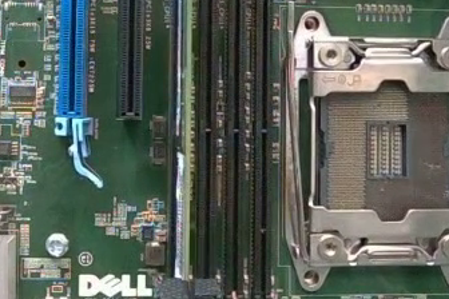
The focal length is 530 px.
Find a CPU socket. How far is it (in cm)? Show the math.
Position in the image: (386, 143)
Endpoints: (394, 38), (394, 264)
Apparent span = 264 - 38 = 226 px
Actual span: about 8.4 cm
Depth = focal length * actual span / apparent span = 530 * 8.4 / 226 = 19.7 cm
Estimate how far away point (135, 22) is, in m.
0.193
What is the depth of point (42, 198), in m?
0.192
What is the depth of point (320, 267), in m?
0.193
